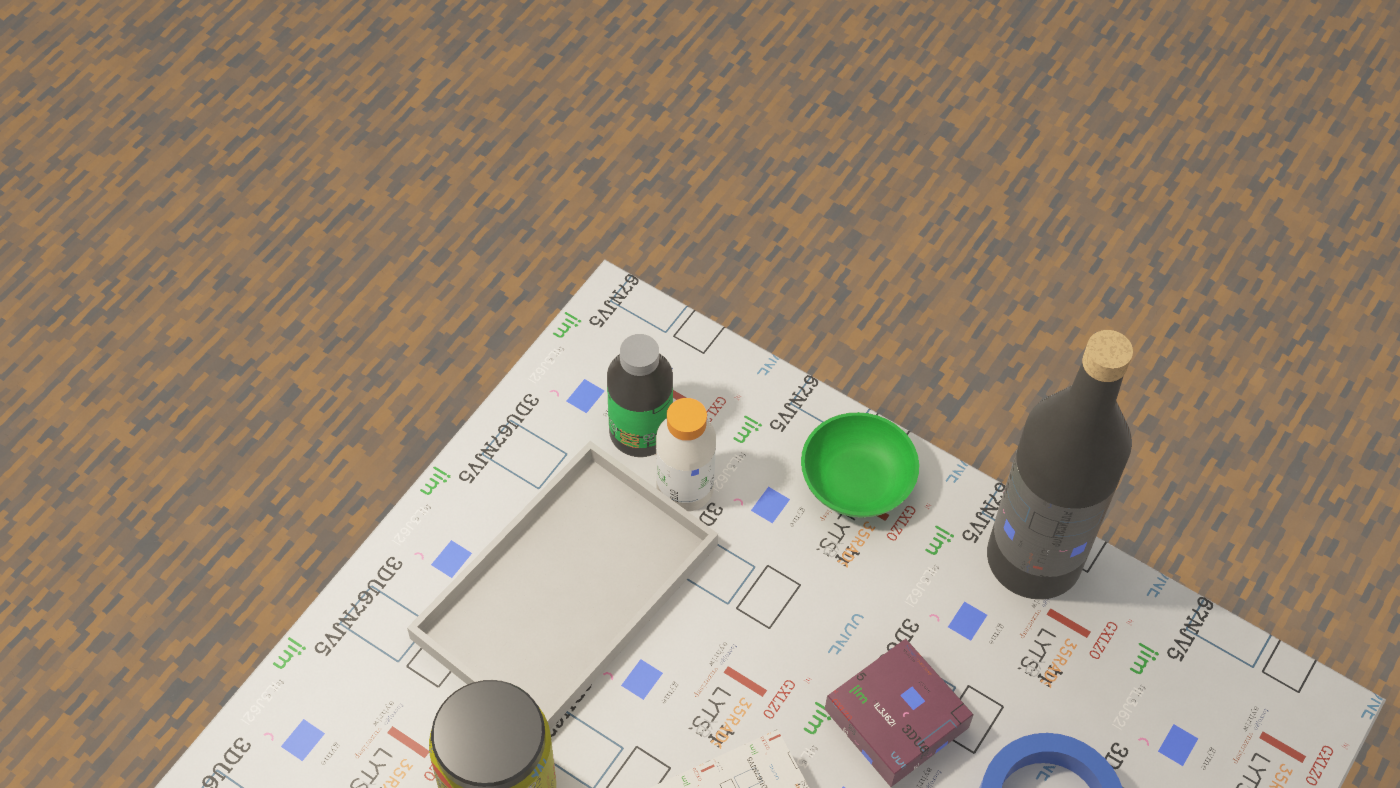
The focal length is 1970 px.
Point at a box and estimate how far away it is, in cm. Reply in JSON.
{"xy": [898, 712], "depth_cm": 144.7}
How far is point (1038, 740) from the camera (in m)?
1.442
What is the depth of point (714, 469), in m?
1.543
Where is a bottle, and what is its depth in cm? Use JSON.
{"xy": [638, 395], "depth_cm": 151.3}
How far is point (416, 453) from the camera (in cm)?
250.0
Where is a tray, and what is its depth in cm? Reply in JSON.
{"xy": [565, 583], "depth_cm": 152.5}
